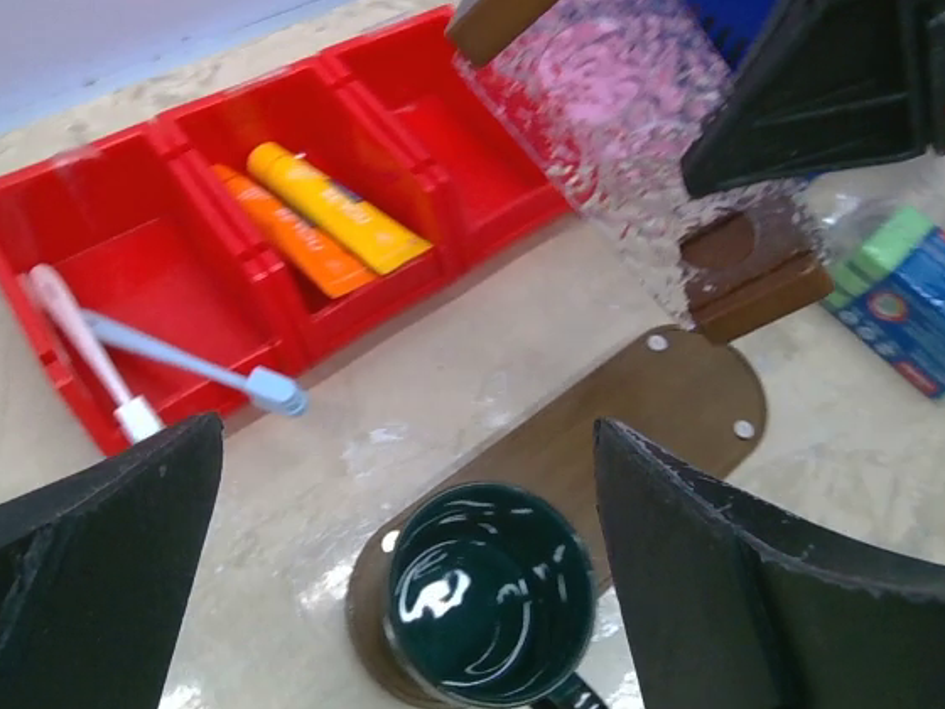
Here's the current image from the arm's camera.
Q: What left-right shift would put the TCP in line with the dark green cup?
A: left: 3.5 centimeters
B: right: 3.5 centimeters
A: B
Q: How far away along the pointing direction is the dark green cup from the gripper fingertips?
A: 13.9 centimeters
B: 4.6 centimeters
C: 8.0 centimeters
A: B
